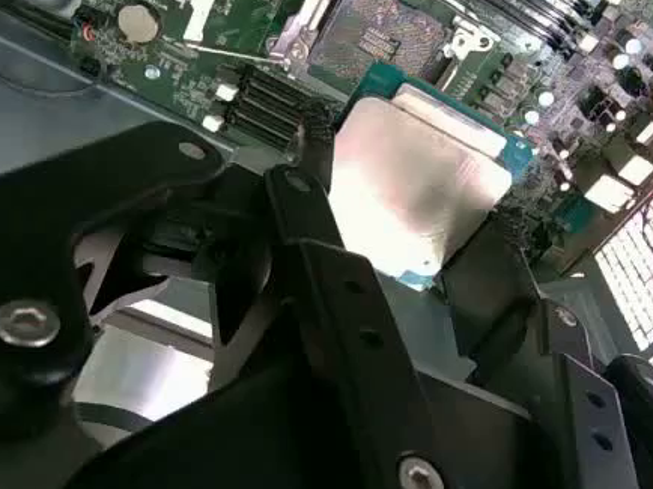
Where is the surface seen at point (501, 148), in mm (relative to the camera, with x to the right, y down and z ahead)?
(43, -24, 145)

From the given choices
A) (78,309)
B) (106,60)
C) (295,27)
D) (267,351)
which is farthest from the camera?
(106,60)

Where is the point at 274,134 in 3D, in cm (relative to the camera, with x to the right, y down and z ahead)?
(-2.9, -6.3, 34.1)

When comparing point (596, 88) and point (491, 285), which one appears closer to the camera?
point (491, 285)

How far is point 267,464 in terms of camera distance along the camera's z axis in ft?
0.213

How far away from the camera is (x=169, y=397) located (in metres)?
0.402

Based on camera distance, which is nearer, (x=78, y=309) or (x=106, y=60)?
(x=78, y=309)

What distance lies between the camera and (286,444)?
0.223 ft

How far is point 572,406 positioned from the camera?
0.086 metres

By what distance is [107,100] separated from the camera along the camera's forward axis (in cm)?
32.1

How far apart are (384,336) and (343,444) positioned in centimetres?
1.8

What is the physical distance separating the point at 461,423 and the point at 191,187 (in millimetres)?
55

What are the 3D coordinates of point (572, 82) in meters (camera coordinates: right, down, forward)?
(0.132, -0.087, 0.312)

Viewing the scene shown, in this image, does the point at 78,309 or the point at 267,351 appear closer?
the point at 78,309

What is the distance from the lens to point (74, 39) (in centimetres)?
31.7

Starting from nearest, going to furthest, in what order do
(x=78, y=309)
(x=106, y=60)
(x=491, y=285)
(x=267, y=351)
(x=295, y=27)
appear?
(x=78, y=309) → (x=267, y=351) → (x=491, y=285) → (x=295, y=27) → (x=106, y=60)

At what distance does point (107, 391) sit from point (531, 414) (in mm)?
349

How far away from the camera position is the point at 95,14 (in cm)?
30.7

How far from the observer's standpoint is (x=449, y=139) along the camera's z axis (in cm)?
14.1

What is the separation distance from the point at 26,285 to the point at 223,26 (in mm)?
269

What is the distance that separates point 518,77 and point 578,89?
36mm

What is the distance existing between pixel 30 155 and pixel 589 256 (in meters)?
0.294

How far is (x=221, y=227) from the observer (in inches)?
4.06
